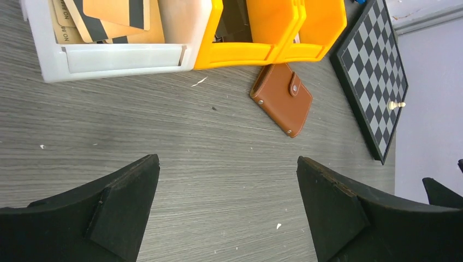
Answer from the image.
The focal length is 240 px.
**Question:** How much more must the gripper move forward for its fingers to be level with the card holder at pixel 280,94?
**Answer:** 0.174 m

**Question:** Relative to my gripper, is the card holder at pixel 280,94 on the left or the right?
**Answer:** right

